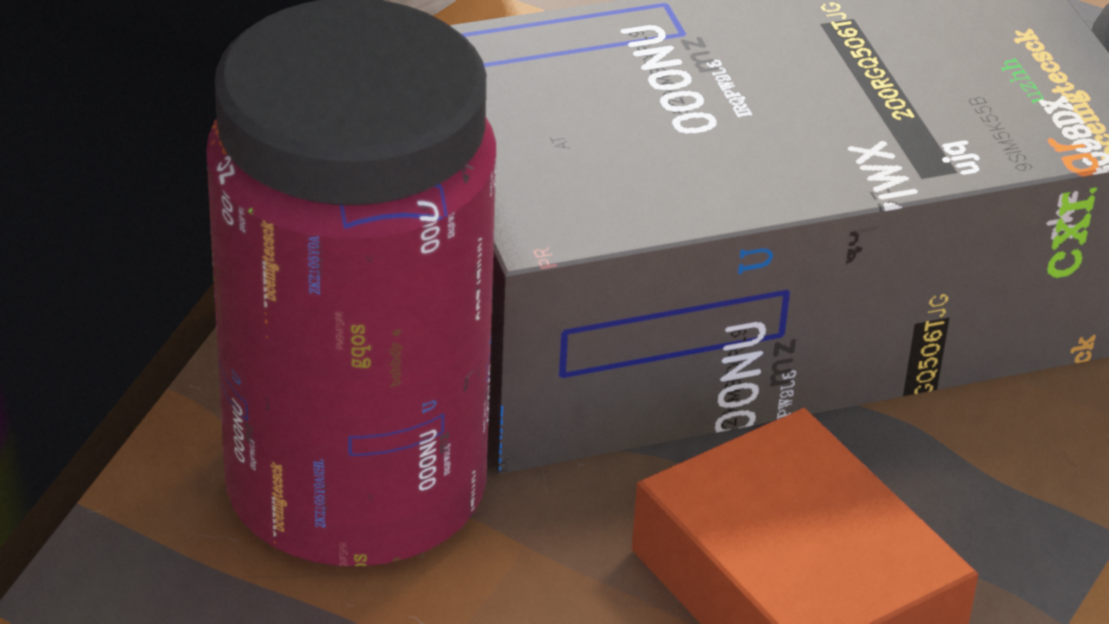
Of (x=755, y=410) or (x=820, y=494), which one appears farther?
(x=755, y=410)

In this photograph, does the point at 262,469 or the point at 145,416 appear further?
the point at 145,416

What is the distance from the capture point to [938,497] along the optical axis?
0.67 meters

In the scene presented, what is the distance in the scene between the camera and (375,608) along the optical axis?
0.64 meters

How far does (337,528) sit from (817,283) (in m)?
0.13

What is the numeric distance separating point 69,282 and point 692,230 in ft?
0.53

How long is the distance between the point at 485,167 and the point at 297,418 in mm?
70

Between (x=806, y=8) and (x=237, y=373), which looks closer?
(x=237, y=373)

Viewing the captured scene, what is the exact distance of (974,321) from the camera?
26.94 inches

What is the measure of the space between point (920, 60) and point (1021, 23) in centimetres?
3.2

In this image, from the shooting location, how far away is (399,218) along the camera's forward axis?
0.57 metres

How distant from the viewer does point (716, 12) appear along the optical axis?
707 mm

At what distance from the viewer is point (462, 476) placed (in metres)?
0.64

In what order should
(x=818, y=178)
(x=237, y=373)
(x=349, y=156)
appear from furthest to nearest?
(x=818, y=178) → (x=237, y=373) → (x=349, y=156)

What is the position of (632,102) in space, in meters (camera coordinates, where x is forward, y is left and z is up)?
(0.677, -0.019, 0.051)

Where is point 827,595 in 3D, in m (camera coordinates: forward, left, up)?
(0.611, -0.060, -0.062)

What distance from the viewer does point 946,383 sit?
2.283ft

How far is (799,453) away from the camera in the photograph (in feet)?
2.11

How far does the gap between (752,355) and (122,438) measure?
15.2cm

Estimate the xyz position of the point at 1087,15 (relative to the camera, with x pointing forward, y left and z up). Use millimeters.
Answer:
(824, -157, 87)

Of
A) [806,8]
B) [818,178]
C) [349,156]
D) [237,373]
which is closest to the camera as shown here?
[349,156]

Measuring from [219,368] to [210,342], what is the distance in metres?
0.07

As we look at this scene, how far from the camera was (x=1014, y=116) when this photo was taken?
67.9 cm
